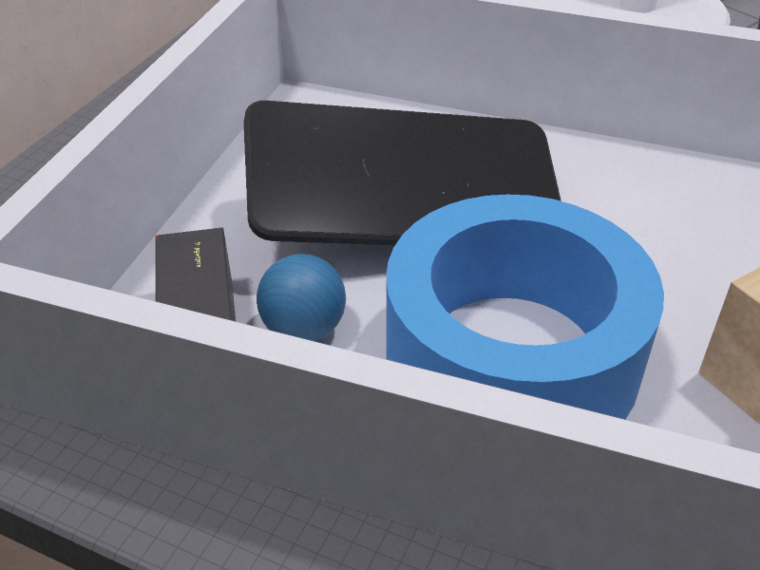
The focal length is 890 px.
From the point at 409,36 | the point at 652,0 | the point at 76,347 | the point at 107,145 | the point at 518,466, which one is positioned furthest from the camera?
the point at 652,0

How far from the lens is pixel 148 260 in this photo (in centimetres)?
44.4

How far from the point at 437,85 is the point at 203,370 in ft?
0.95

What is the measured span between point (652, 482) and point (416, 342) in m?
0.10

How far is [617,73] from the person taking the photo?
49.8 cm

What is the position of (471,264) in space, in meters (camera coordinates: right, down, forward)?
(0.042, -0.009, 0.403)

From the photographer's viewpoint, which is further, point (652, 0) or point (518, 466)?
point (652, 0)

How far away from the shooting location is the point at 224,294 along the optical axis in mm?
375

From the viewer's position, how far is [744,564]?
0.28 meters

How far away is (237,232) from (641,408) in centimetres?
21.9

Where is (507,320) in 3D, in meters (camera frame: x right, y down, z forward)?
(0.060, 0.017, 0.412)

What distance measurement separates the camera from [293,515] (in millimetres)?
340

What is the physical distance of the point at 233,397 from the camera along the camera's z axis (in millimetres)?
319

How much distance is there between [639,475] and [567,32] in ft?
0.97

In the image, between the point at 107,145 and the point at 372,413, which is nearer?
the point at 372,413

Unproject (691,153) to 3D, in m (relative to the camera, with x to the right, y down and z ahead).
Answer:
(0.180, -0.076, 0.512)

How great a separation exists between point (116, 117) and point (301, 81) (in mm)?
186

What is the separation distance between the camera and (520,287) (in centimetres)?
41.8

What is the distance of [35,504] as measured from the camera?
0.34 metres

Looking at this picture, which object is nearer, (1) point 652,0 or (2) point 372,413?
(2) point 372,413

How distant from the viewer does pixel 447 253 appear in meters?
0.39

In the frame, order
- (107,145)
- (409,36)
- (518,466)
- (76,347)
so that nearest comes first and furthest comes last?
1. (518,466)
2. (76,347)
3. (107,145)
4. (409,36)

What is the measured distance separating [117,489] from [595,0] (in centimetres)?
47.6
